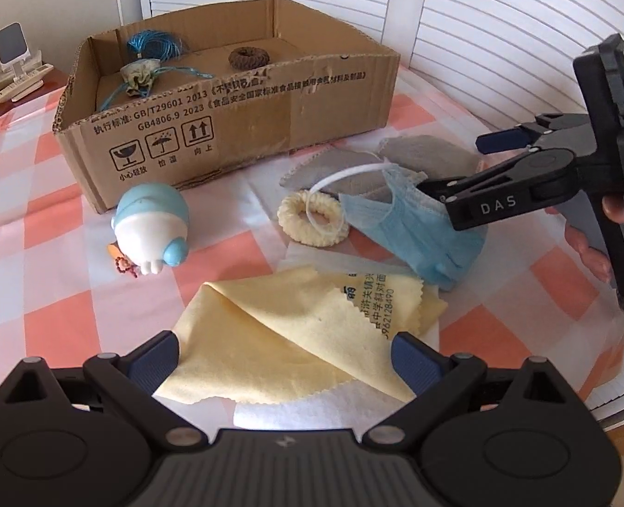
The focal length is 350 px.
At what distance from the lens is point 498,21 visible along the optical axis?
0.315 m

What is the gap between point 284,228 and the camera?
21.3 centimetres

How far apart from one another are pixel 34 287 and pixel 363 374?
21.3cm

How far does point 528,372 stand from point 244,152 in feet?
0.729

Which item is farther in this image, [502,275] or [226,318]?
[502,275]

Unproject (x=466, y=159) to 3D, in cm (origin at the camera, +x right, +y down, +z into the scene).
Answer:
(12.9, -7.7, 25.8)

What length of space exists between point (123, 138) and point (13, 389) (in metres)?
0.166

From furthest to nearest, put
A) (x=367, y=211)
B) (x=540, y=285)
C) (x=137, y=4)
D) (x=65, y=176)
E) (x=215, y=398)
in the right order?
(x=137, y=4), (x=65, y=176), (x=540, y=285), (x=367, y=211), (x=215, y=398)

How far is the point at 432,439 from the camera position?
5.8cm

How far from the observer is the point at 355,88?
0.785 ft

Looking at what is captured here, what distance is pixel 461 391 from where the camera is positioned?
0.076 m

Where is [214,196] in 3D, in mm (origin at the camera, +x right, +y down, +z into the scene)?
(-69, -41, 235)

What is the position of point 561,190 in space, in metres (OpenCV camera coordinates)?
(0.134, -0.033, 0.147)

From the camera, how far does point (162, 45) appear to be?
13.06 inches

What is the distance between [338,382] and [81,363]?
141 millimetres

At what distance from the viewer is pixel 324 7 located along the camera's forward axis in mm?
485

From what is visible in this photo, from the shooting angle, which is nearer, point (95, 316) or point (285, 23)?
point (95, 316)

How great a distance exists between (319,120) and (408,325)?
0.542ft

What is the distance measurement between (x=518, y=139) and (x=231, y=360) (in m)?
0.282

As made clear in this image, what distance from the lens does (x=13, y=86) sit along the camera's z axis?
407mm

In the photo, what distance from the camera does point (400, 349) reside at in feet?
0.412

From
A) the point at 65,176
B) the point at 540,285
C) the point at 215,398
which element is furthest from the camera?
the point at 65,176

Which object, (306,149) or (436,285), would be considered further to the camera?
(306,149)
